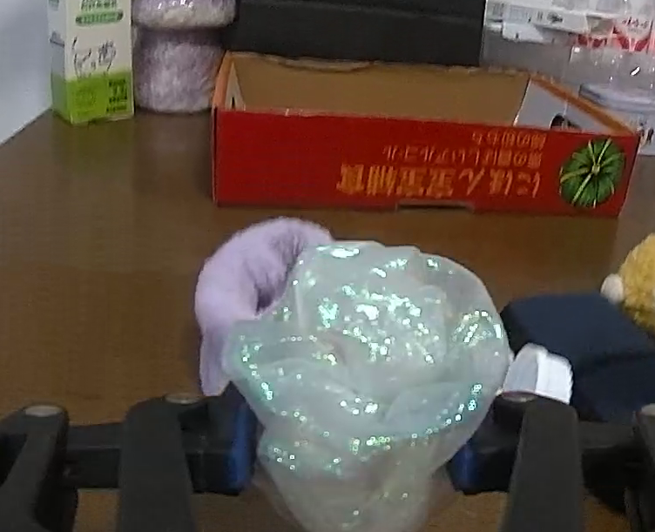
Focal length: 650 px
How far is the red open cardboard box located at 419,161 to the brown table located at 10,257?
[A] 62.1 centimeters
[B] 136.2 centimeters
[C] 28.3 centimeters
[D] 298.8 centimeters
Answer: [C]
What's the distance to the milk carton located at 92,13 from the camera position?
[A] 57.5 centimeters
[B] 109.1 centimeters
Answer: [A]
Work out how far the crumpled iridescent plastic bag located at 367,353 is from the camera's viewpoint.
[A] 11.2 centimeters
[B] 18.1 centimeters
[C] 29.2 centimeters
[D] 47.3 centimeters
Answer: [A]
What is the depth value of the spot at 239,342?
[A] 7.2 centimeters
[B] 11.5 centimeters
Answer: [B]
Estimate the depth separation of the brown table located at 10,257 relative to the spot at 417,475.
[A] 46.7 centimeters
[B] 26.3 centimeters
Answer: [B]
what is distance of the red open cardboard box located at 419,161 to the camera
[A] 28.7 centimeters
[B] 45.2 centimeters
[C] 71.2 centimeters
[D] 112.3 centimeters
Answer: [B]
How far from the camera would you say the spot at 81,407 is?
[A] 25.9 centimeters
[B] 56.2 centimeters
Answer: [A]
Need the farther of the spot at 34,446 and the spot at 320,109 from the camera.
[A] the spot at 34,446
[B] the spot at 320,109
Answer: [B]
